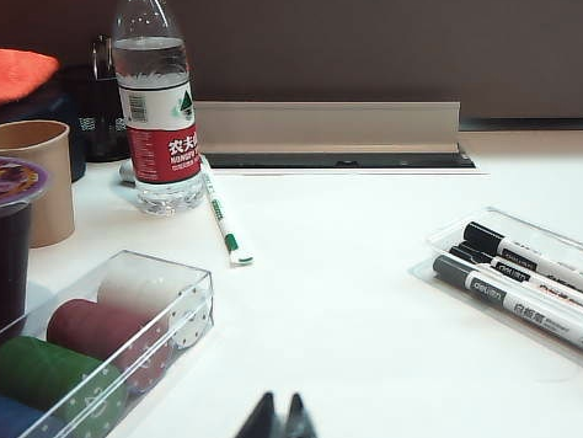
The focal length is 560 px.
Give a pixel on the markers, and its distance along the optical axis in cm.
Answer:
(545, 286), 38.8 cm

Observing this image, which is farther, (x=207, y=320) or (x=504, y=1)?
(x=504, y=1)

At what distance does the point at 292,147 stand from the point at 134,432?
1.486 ft

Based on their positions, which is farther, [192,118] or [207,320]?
[192,118]

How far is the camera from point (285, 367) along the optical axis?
0.353 m

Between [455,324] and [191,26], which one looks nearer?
[455,324]

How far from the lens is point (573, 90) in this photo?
703 mm

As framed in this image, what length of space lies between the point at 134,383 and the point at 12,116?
0.335 m

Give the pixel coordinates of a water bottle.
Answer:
(158, 80)

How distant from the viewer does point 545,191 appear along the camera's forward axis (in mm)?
572

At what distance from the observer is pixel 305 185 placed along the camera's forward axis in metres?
0.602

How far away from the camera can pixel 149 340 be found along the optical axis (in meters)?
0.330

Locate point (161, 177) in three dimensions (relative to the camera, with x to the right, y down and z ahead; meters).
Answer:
(-0.120, -0.038, 0.527)

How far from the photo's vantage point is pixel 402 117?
693 mm

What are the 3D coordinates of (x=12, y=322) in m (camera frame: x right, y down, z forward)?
(-0.164, 0.061, 0.350)

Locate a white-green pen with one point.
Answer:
[223, 223]

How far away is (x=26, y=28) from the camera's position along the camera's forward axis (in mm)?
699

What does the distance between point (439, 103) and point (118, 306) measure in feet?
1.567

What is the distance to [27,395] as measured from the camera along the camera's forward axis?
300 mm

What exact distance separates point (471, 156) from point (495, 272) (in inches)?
11.65
